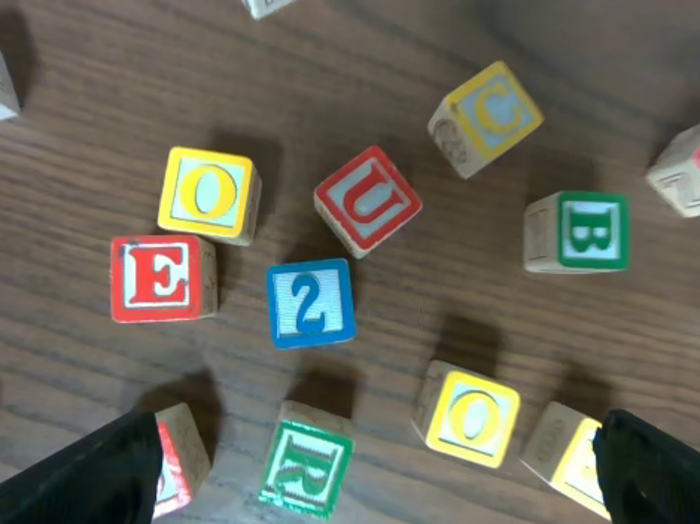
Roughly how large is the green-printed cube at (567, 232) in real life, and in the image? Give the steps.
True span ≈ 4.0 cm
Opposite edges: (525, 232), (629, 232)
Span in the image = 629 - 525 = 104 px
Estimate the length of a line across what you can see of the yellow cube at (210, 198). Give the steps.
True span ≈ 3.0 cm
Opposite edges: (204, 236), (218, 154)
Span in the image = √((218 - 204)² + (236 - 154)²) = 83 px
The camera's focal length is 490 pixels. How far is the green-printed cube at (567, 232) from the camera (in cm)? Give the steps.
Distance = focal length × true span / span in the image = 490 × 4.0 / 104 = 18.8 cm
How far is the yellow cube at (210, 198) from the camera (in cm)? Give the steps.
Distance = focal length × true span / span in the image = 490 × 3.0 / 83 = 17.7 cm
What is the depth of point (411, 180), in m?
0.21
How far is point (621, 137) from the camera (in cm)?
22.3
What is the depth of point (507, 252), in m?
0.21
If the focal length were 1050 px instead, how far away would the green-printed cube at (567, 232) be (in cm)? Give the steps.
Distance = focal length × true span / span in the image = 1050 × 4.0 / 104 = 40.4 cm
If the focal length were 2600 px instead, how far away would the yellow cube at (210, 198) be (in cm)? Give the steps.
Distance = focal length × true span / span in the image = 2600 × 3.0 / 83 = 94.0 cm
